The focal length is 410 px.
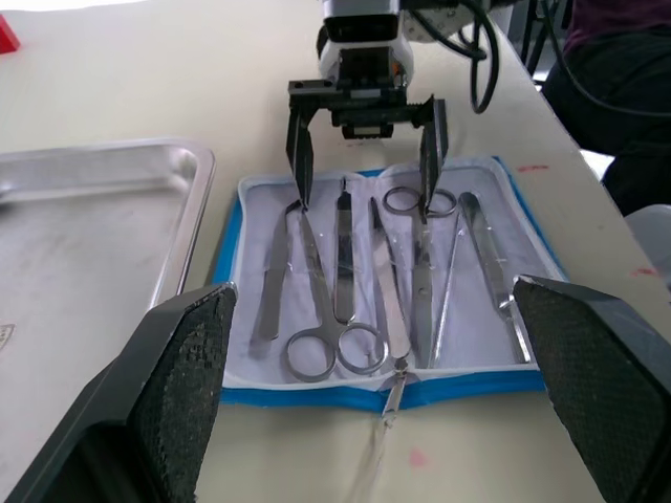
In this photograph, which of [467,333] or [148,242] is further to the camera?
[148,242]

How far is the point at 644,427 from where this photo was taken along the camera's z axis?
6.0 centimetres

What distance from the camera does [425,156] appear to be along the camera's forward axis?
24.6cm

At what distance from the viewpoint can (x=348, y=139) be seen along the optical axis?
31.9cm

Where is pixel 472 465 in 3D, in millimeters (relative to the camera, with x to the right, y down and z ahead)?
(52, 83, 158)

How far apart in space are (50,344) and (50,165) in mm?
144

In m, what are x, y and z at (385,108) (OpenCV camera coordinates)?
(0.031, -0.092, 0.267)

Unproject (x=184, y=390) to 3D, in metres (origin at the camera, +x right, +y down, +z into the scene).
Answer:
(-0.026, 0.024, 0.069)

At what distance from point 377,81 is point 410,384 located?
0.592 feet

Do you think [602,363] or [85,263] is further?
[85,263]

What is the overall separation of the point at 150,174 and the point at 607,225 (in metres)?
0.30

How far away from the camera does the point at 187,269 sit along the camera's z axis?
215 mm

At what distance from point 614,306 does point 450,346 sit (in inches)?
4.75

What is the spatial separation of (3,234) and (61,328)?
0.11 metres

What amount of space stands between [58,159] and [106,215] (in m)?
0.06

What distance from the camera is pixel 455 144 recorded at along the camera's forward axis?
11.90 inches

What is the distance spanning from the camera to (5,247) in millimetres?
273

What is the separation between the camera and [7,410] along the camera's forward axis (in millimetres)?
196

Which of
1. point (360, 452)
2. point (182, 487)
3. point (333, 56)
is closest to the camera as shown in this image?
point (182, 487)

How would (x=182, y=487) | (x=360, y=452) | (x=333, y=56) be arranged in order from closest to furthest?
(x=182, y=487)
(x=360, y=452)
(x=333, y=56)

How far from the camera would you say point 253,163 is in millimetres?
309

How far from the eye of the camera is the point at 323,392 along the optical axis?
0.17 meters

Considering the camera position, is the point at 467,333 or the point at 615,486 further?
the point at 467,333
